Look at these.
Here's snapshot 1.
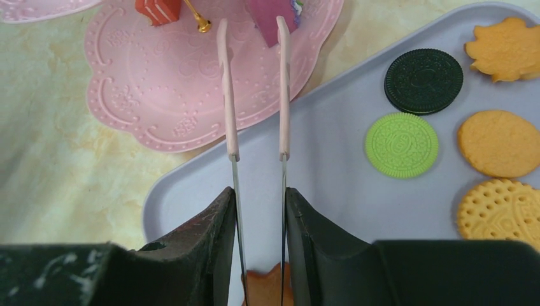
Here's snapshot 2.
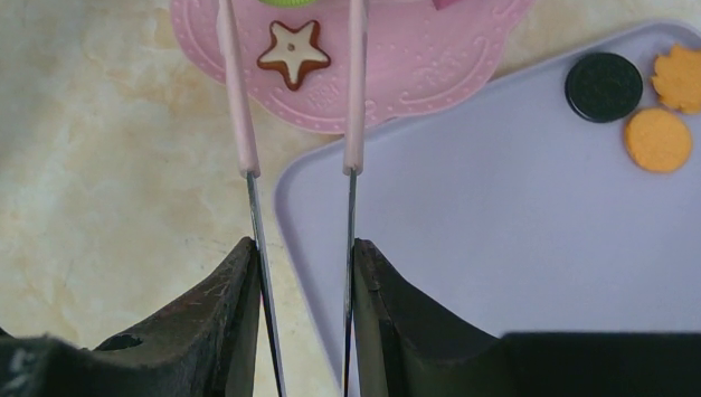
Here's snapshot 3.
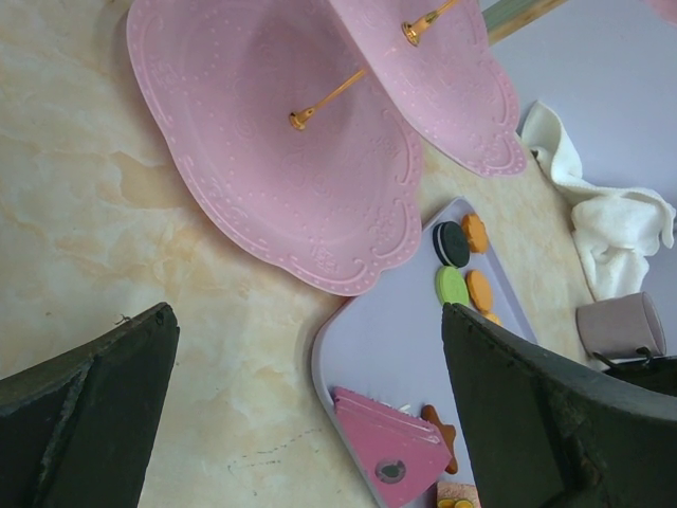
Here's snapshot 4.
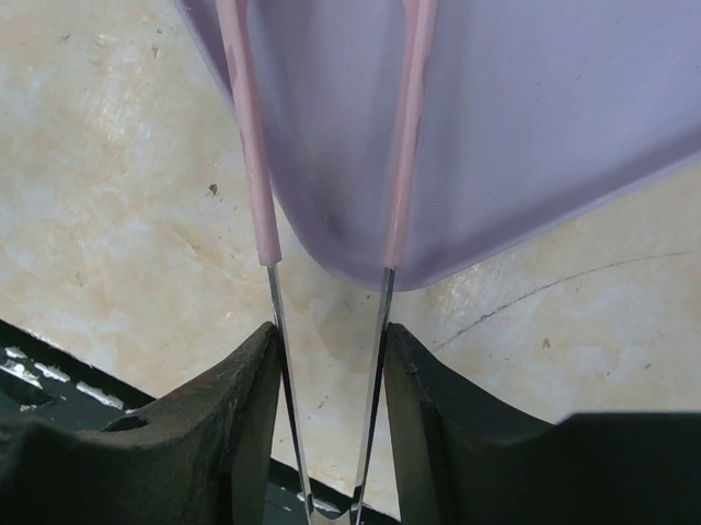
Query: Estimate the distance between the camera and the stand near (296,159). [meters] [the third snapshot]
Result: 0.317 meters.
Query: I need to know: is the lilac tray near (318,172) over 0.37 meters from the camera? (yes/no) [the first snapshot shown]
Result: No.
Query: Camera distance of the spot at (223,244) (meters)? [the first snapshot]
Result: 0.096 meters.
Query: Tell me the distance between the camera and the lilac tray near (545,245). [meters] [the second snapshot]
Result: 0.328 meters.
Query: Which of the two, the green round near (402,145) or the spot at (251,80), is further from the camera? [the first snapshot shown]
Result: The spot at (251,80).
